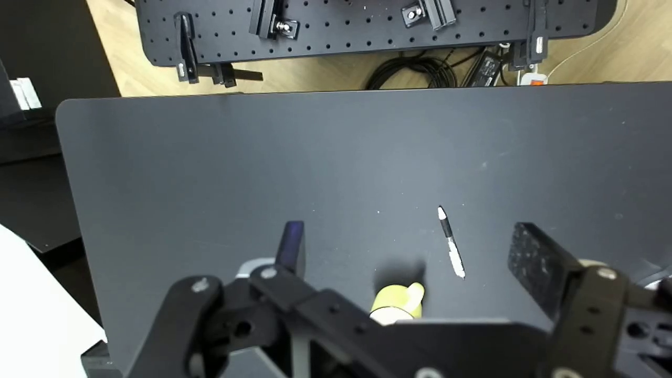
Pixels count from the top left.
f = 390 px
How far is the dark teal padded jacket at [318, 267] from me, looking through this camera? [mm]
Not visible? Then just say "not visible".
not visible

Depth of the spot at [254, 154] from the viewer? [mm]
Somewhere near 712 millimeters.

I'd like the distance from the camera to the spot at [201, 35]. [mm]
Somewhere near 657 millimeters.

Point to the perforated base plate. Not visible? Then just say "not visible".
[336, 37]

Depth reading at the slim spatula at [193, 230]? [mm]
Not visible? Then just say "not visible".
not visible

